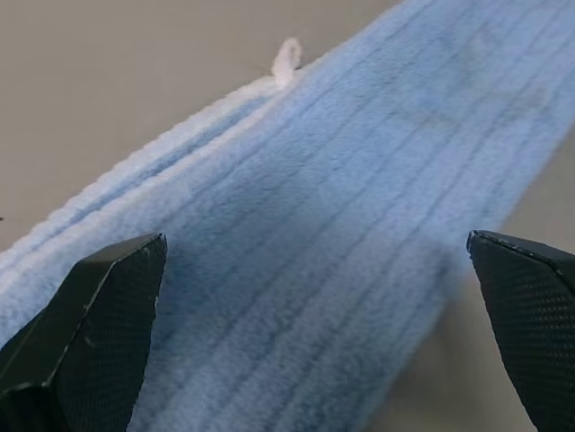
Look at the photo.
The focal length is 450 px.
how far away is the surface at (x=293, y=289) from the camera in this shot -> Along the camera's viewing axis, the surface at (x=293, y=289) is 106 millimetres out.
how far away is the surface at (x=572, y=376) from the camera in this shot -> Along the camera's viewing axis, the surface at (x=572, y=376) is 71 millimetres out.
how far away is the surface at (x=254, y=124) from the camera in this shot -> Along the camera's viewing axis, the surface at (x=254, y=124) is 125 millimetres out.
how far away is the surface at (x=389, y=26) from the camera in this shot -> Along the camera's viewing axis, the surface at (x=389, y=26) is 153 millimetres out.
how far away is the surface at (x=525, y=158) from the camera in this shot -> Along the camera's viewing axis, the surface at (x=525, y=158) is 139 millimetres out.
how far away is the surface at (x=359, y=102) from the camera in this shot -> Along the camera's viewing axis, the surface at (x=359, y=102) is 135 millimetres out.
